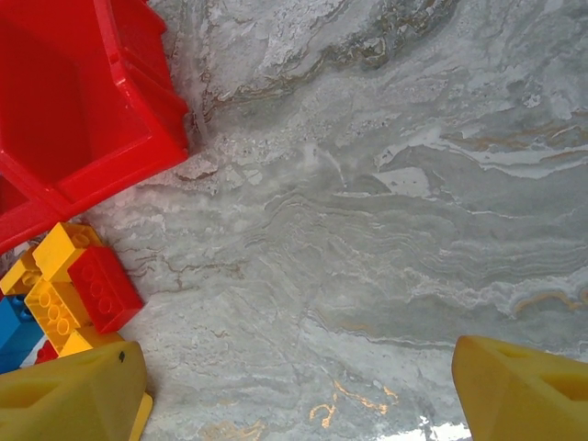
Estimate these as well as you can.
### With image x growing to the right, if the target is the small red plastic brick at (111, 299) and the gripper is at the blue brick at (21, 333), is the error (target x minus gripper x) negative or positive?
positive

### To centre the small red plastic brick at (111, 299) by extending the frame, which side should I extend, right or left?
left

